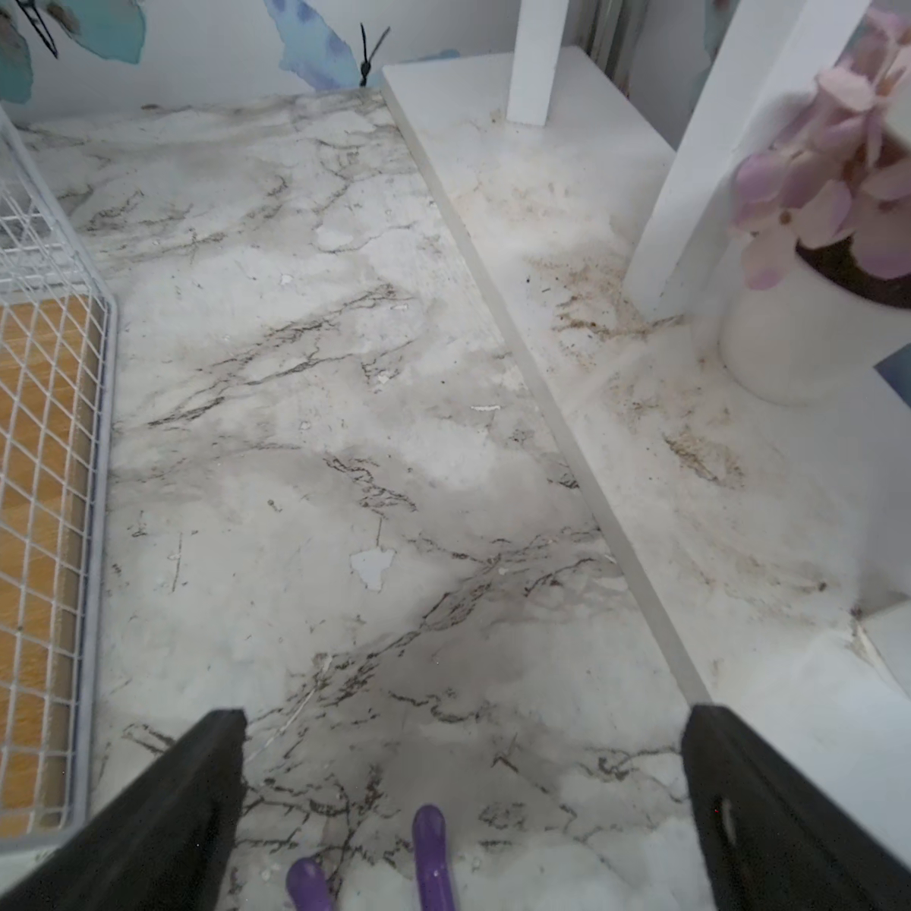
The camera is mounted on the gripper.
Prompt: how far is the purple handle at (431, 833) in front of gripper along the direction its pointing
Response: 1.5 cm.

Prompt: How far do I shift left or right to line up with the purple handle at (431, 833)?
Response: 0.6 cm to the left.

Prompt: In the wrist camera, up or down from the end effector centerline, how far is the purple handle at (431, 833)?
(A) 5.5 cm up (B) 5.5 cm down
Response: (B) 5.5 cm down

